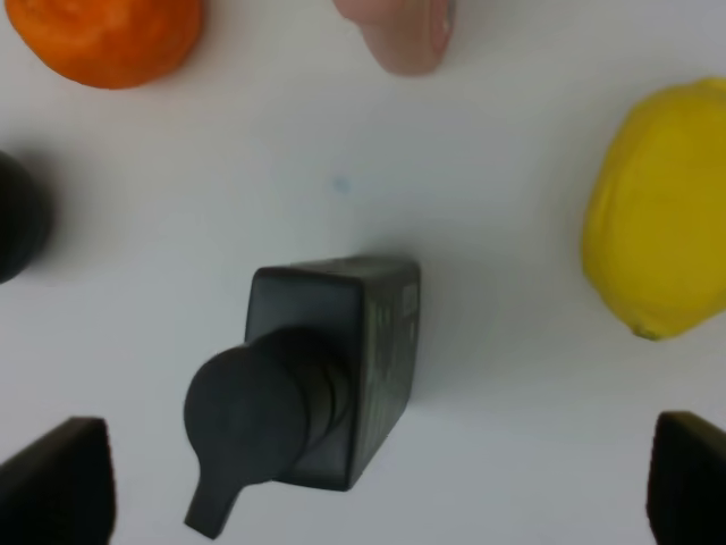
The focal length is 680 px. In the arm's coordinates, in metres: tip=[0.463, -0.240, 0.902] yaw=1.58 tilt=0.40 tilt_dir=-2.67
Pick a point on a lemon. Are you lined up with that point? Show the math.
Lemon: at (663, 221)
Where the gripper would land: (449, 332)
Offset right in the picture ~ 0.071 m
Offset up in the picture ~ 0.043 m
Picture right, in the arm's axes = (cos(yaw), sin(yaw)) = (cos(1.58), sin(1.58)) = (-0.009, 1.000)
Picture up, in the arm's axes = (-sin(yaw), cos(yaw)) = (-1.000, -0.009)
Move = offset right * picture right + offset up * picture up = 0.071 * (-0.009, 1.000) + 0.043 * (-1.000, -0.009) = (-0.044, 0.071) m
Target = tip + move = (0.463, -0.240) + (-0.044, 0.071) = (0.419, -0.169) m
Length of the move = sqrt((-0.044)**2 + 0.071**2) = 0.084 m
Lined up (within 0.02 m)? 0.084 >= 0.02, so no
